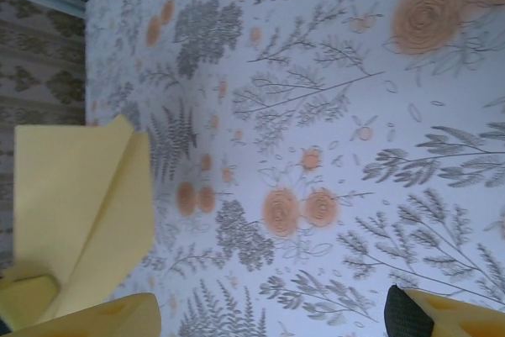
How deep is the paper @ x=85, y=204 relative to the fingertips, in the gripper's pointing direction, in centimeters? 15.2
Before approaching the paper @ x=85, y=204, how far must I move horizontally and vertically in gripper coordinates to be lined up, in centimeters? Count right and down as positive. [-14.4, 5.1]
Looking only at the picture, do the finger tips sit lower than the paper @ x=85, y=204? yes
